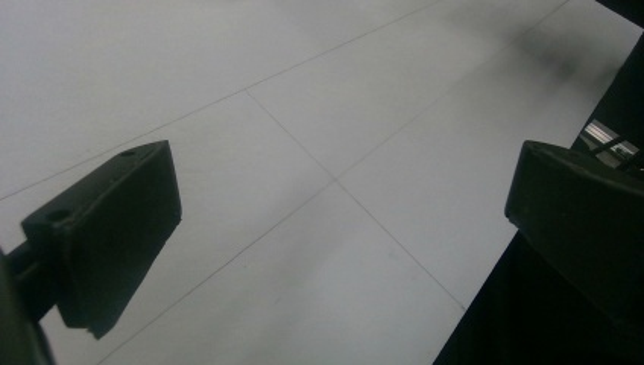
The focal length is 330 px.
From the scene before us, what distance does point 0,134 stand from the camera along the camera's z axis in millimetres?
174

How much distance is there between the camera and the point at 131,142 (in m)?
0.191

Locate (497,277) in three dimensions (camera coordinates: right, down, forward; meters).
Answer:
(0.110, 0.060, 0.206)

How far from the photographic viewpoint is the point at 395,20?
0.330m

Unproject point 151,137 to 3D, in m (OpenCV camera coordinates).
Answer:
(-0.102, -0.027, 0.196)

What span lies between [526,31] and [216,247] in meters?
0.430

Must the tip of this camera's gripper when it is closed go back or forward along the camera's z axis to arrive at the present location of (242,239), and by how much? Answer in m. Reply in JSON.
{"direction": "forward", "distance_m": 0.070}

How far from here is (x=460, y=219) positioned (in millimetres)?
222

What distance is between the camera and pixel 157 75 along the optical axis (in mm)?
221

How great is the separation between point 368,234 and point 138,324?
0.411ft

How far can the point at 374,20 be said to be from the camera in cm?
32.1

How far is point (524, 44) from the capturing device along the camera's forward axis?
37.3 cm

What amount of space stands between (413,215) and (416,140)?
0.065 m

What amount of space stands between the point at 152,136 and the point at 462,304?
20.8cm

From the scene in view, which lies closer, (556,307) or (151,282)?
(151,282)

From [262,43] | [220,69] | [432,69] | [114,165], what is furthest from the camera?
[432,69]

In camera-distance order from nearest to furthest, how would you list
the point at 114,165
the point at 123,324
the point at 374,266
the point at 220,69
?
the point at 114,165 → the point at 123,324 → the point at 374,266 → the point at 220,69

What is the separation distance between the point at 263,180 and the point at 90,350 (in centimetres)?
11.4

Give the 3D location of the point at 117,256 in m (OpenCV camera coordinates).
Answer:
(-0.040, 0.014, 0.064)

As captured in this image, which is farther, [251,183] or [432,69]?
[432,69]

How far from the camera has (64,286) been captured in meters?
0.054

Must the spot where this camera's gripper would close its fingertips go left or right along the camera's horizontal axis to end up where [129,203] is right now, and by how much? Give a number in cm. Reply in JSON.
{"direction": "left", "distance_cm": 4.4}

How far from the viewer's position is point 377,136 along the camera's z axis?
0.796 ft

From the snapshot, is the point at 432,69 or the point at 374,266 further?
the point at 432,69

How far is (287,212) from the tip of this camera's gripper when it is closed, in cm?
9.2

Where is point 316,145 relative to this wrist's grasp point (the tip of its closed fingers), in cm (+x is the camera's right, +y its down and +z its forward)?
(-0.8, -2.1, 11.7)

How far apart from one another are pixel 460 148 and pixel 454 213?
62 millimetres
